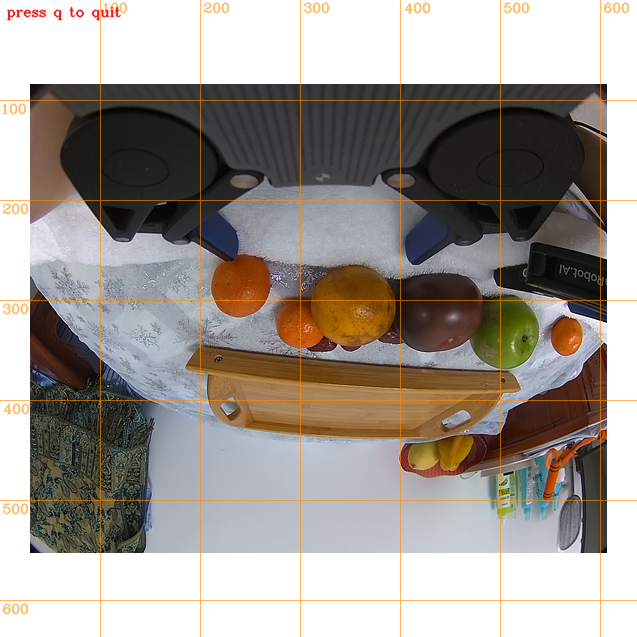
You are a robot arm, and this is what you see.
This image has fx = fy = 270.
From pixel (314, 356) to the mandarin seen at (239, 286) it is 12.2 cm.
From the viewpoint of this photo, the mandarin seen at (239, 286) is 15.4 cm away.
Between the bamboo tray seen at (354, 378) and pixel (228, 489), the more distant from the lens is pixel (228, 489).
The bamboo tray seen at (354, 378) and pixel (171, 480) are 69.7 cm apart.
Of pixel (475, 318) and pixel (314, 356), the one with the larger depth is pixel (314, 356).
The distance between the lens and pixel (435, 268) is 15.6 cm.
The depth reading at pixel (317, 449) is 71.5 cm.
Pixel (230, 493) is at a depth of 60.3 cm.
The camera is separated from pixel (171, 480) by 58.5 cm.
